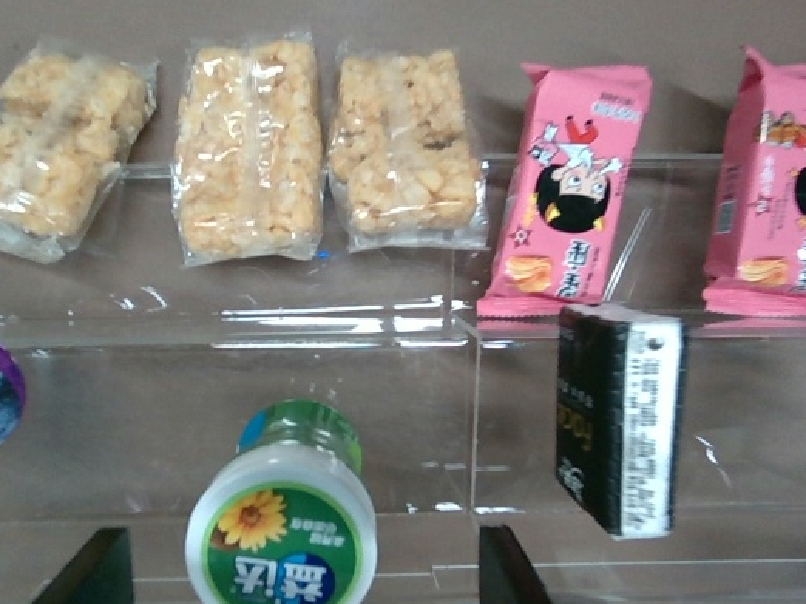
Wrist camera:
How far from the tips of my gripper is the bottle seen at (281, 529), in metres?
approx 0.016 m
